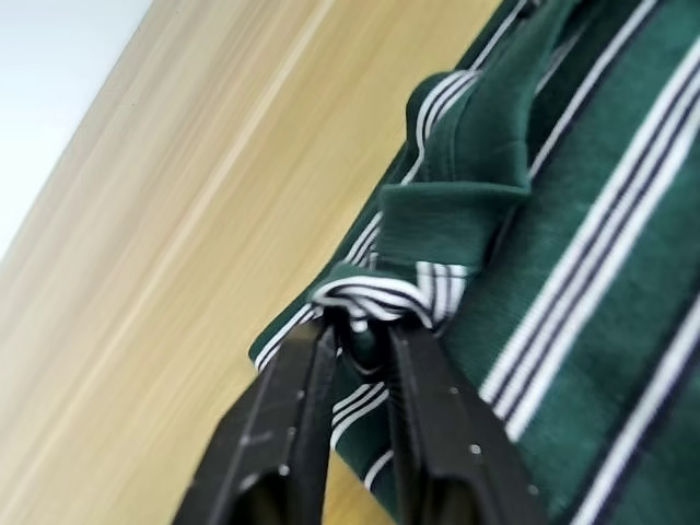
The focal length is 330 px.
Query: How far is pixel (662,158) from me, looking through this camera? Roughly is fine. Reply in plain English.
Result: Approximately 7 cm.
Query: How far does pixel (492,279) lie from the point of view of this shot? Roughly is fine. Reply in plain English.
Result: It's about 8 cm away.
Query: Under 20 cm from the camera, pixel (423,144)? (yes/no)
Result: Yes
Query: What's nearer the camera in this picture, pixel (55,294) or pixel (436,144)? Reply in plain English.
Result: Pixel (436,144) is the nearer one.
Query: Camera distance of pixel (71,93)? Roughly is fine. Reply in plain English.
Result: Around 46 cm.
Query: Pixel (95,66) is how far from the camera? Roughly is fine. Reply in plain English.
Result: It's roughly 46 cm from the lens.
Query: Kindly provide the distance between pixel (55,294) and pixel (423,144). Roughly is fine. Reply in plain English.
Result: My estimate is 36 cm.
